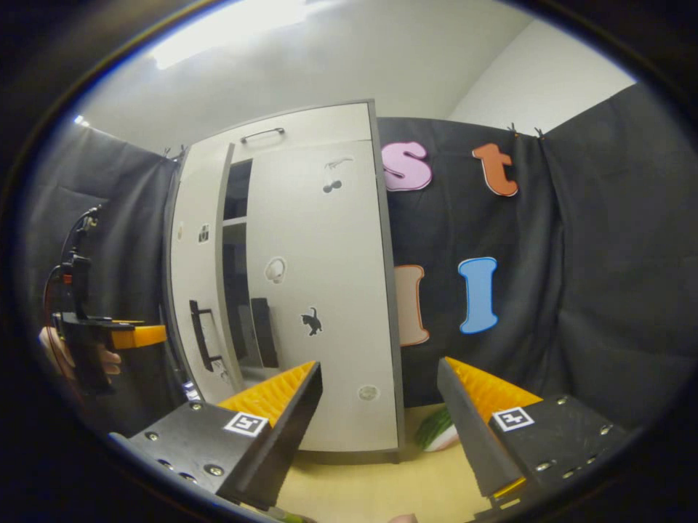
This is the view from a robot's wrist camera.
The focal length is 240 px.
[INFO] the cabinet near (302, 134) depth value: 44 cm
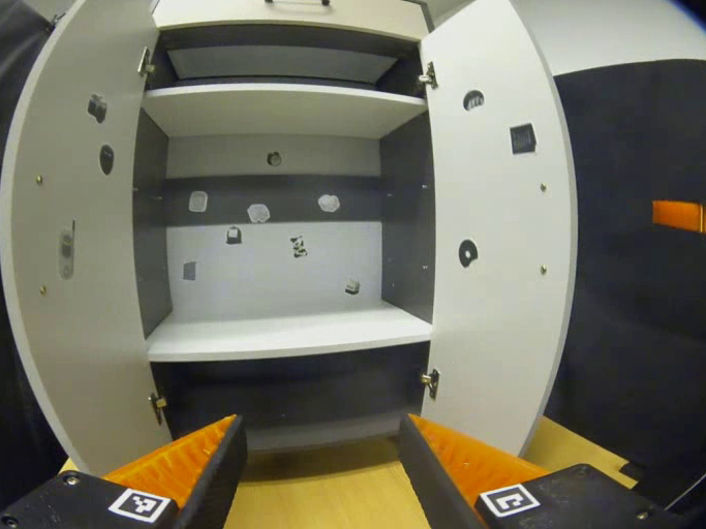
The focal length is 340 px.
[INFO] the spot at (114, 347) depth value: 29 cm
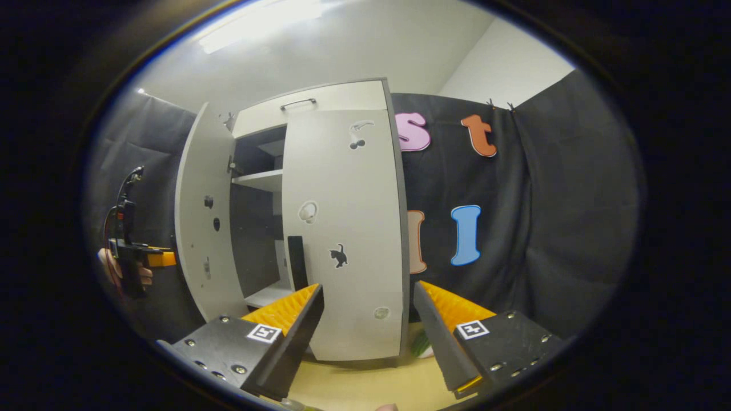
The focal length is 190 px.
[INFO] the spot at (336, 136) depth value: 42 cm
